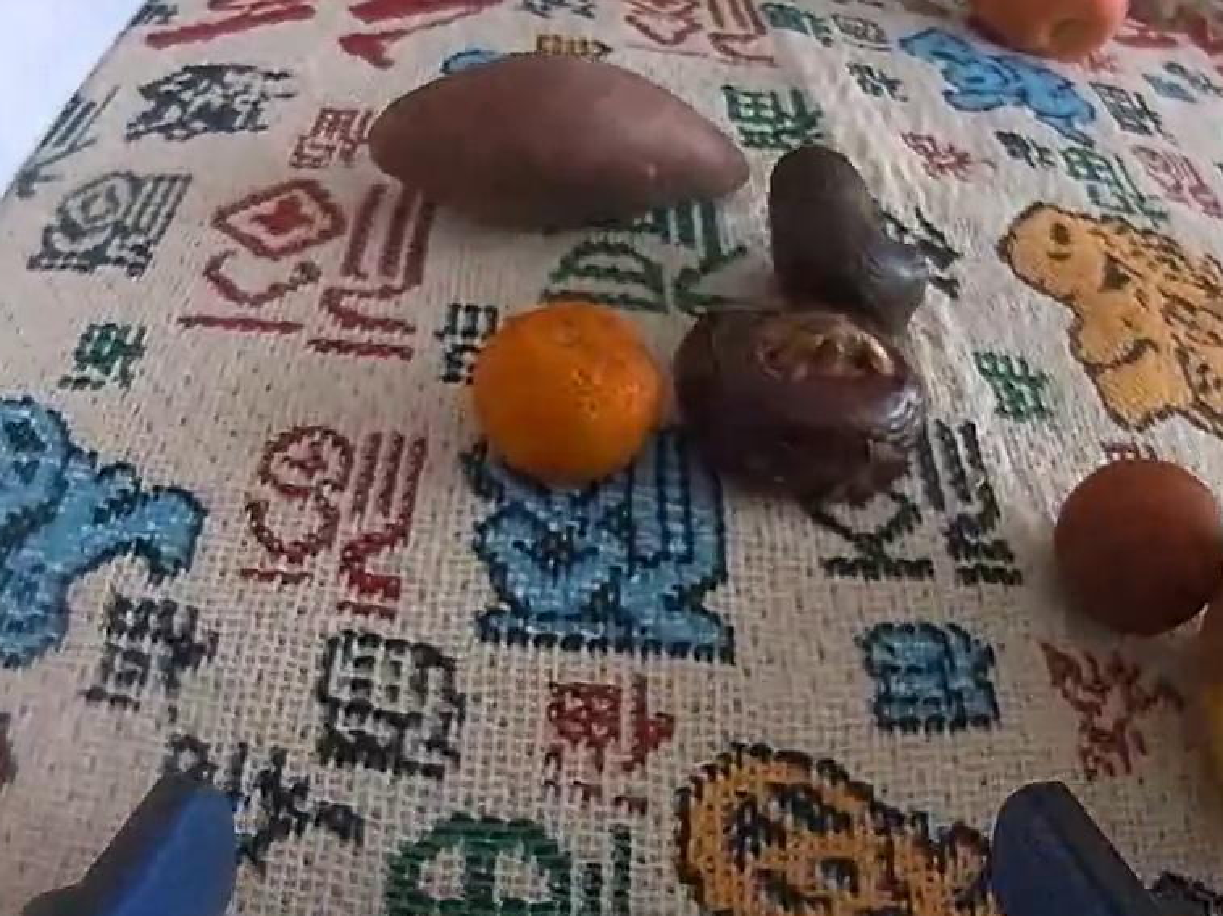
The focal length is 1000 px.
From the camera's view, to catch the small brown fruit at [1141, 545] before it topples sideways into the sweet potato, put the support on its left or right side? Left
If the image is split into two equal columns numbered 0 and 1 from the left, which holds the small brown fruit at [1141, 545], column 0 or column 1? Column 1
